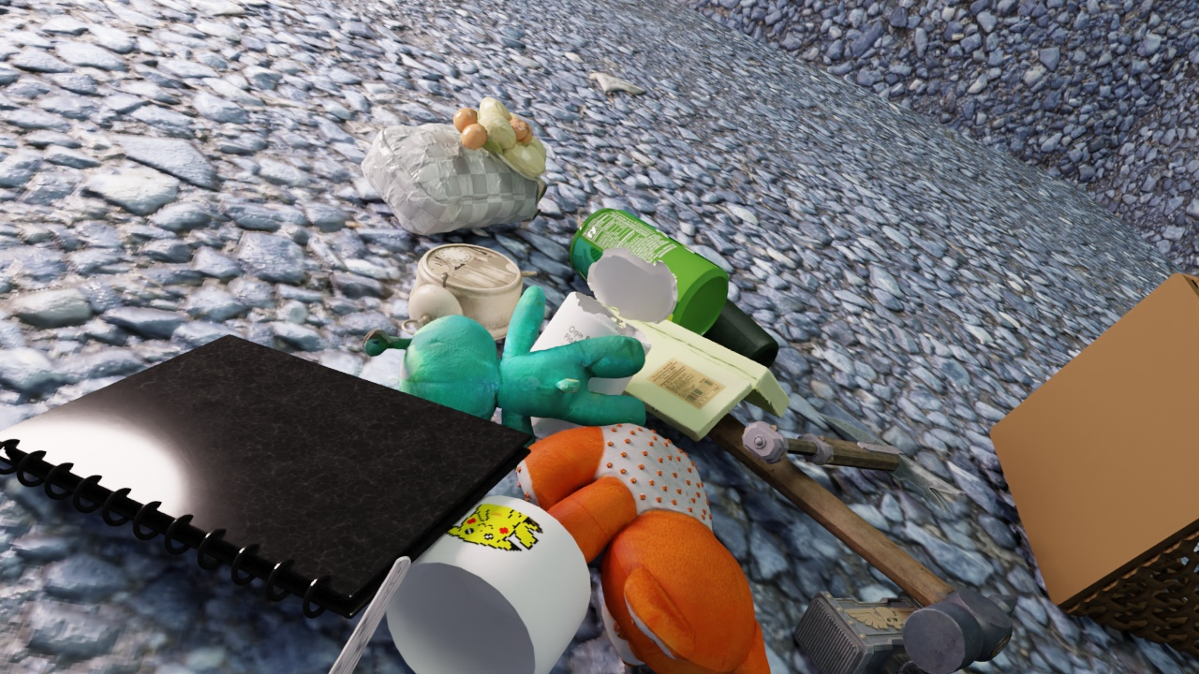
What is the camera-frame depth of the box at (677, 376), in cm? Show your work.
Opposite edges: (559, 309), (780, 416)
Actual size parallel to the image plane ≈ 20.4 cm
Size in pixels = √((780 - 559)² + (416 - 309)²) = 246 px
Focal length ≈ 860 px
Distance from the camera = focal length × actual size / size in pixels = 860 × 20.4 / 246 = 71.3 cm
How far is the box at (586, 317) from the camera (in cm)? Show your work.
Opposite edges: (659, 262), (537, 437)
Actual size parallel to the image plane ≈ 16.0 cm
Size in pixels = √((659 - 537)² + (437 - 262)²) = 213 px
Distance from the camera = focal length × actual size / size in pixels = 860 × 16.0 / 213 = 64.6 cm
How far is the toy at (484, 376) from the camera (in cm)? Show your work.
Opposite edges: (402, 374), (645, 355)
Actual size parallel to the image plane ≈ 16.3 cm
Size in pixels = √((645 - 402)² + (374 - 355)²) = 244 px
Distance from the camera = focal length × actual size / size in pixels = 860 × 16.3 / 244 = 57.5 cm
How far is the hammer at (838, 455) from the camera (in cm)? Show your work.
Opposite edges: (743, 433), (960, 491)
Actual size parallel to the image plane ≈ 18.3 cm
Size in pixels = √((960 - 743)² + (491 - 433)²) = 225 px
Distance from the camera = focal length × actual size / size in pixels = 860 × 18.3 / 225 = 69.9 cm
